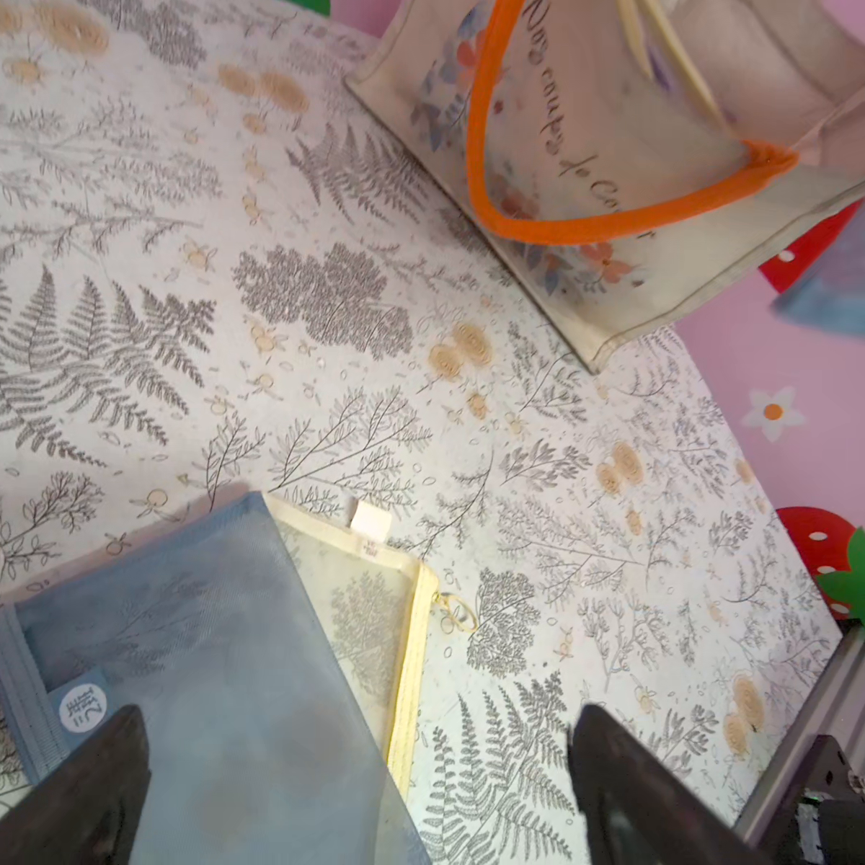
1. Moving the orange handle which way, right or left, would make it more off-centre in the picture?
right
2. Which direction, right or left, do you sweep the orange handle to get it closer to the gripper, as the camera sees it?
left
